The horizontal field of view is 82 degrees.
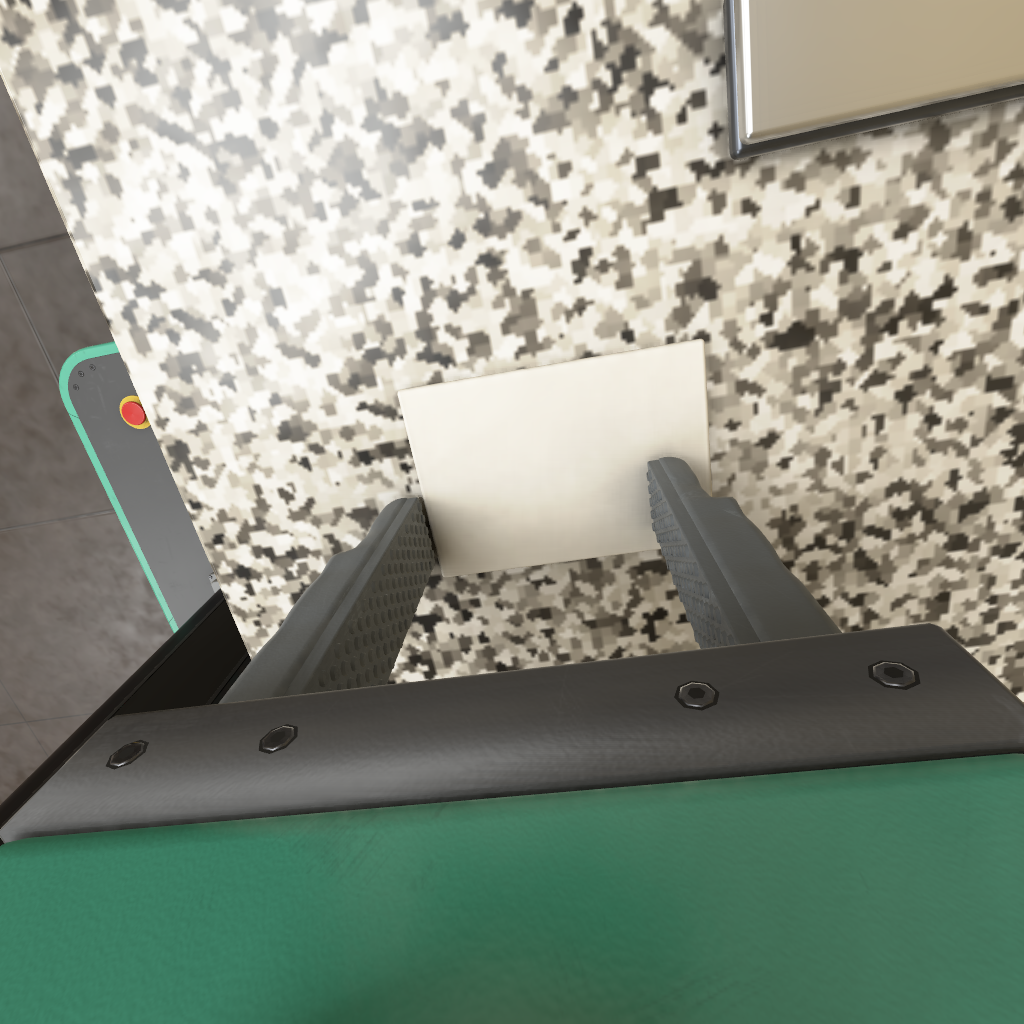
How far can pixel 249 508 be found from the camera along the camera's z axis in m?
0.19

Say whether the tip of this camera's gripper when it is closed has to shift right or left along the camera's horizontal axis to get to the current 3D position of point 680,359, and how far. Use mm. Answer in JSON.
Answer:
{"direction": "right", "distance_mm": 40}

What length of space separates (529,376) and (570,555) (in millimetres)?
59

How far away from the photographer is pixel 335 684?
0.11 meters

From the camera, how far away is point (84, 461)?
3.723 feet

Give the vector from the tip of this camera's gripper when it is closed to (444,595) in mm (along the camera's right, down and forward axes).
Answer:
(-31, 28, 17)

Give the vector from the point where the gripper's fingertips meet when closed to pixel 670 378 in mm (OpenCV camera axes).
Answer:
(38, -39, -18)

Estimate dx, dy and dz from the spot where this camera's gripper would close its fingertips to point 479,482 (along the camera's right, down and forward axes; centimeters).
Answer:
(-1.8, -1.0, -0.3)

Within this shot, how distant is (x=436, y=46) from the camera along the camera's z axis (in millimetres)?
143

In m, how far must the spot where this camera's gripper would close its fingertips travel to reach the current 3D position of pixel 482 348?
0.05

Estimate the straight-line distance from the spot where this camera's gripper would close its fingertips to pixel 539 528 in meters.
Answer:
0.005

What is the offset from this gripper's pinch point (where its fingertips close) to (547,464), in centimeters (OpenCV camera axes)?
(0.3, -1.5, -0.6)

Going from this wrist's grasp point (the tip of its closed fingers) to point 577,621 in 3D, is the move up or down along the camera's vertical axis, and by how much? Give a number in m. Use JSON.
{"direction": "down", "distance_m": 0.038}

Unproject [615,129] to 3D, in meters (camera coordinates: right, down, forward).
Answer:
(0.026, -0.097, 0.148)

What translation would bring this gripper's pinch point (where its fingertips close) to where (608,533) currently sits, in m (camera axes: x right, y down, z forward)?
(0.023, 0.006, 0.002)

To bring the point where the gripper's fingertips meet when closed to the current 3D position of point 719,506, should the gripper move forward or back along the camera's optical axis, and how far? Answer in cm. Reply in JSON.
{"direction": "back", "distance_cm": 5.0}

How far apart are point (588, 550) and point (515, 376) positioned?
6.1 centimetres

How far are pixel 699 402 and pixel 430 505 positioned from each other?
0.09 meters

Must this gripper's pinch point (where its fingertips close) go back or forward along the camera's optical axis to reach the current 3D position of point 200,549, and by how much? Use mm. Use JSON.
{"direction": "forward", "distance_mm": 721}

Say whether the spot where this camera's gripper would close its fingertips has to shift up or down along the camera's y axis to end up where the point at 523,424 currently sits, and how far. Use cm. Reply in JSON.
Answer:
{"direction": "up", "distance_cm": 2.7}
